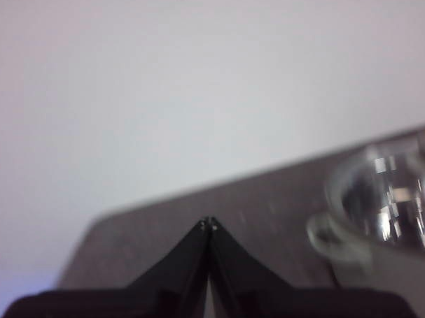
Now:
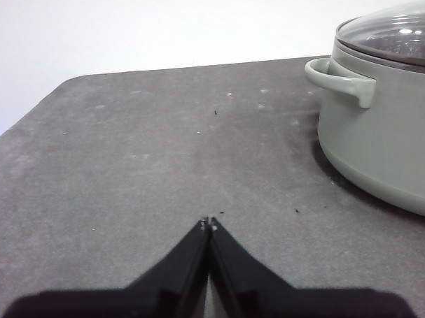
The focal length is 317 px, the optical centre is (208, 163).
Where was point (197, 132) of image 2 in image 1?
hidden
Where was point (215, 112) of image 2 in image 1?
hidden
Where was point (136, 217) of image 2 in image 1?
out of view
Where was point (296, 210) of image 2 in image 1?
out of view
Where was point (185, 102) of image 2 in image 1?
hidden
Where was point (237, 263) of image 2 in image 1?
on the gripper
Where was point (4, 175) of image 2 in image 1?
out of view
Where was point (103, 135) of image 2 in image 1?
hidden
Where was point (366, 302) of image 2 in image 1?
on the gripper
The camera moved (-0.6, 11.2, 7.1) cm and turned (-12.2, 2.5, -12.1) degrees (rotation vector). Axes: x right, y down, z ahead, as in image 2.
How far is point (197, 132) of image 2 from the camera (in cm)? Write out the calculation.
In image 1: hidden, so can't triangulate
Estimated depth ~ 46.1 cm
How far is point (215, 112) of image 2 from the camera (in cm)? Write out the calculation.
In image 1: hidden, so can't triangulate
Estimated depth ~ 51.4 cm
